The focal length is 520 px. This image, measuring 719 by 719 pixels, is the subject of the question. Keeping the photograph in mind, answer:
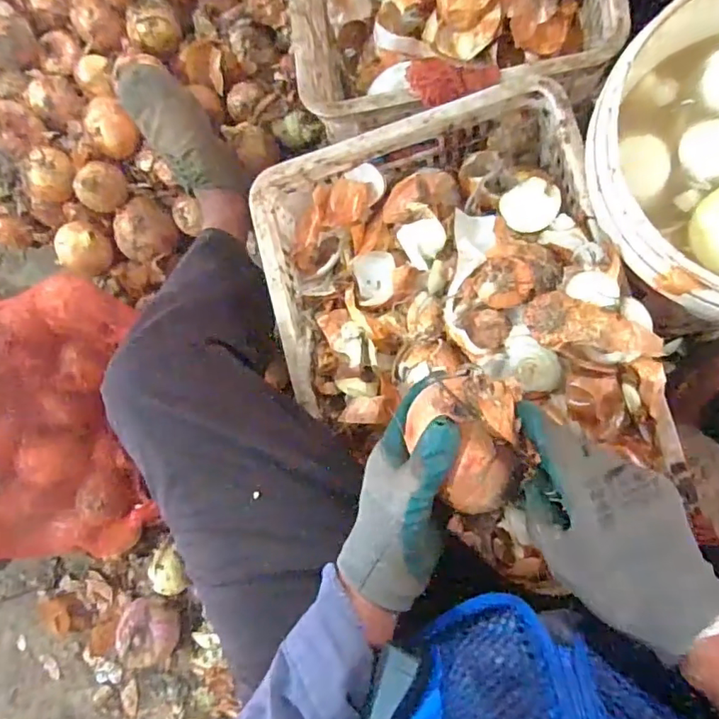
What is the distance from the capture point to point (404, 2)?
664 mm

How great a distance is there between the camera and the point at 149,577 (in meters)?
0.878

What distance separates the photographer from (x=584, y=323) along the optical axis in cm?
48.8

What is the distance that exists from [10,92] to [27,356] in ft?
1.413

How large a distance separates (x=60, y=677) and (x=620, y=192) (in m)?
1.148

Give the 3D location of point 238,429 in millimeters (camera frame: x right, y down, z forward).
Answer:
(-116, 67, 501)

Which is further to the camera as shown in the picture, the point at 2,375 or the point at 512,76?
the point at 2,375

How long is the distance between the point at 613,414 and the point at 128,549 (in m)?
0.770

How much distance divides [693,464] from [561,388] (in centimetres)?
38.3

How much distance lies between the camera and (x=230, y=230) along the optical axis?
807 mm

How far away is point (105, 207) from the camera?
0.853m

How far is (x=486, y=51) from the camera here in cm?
66.2

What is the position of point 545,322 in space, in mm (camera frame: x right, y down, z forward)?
(179, -35, 501)

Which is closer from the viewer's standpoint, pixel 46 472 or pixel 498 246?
pixel 498 246

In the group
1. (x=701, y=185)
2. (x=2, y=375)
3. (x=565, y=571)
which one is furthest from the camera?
(x=2, y=375)

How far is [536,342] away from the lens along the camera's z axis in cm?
50.8

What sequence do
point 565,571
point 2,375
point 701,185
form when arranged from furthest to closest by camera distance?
point 2,375
point 701,185
point 565,571

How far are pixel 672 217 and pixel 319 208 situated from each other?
380mm

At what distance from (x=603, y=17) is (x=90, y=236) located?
76.7cm

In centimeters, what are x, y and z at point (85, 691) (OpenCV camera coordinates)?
(-48.3, 58.7, 92.3)

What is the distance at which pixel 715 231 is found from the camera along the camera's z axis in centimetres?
48.9

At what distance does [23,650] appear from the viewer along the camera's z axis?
0.958 metres
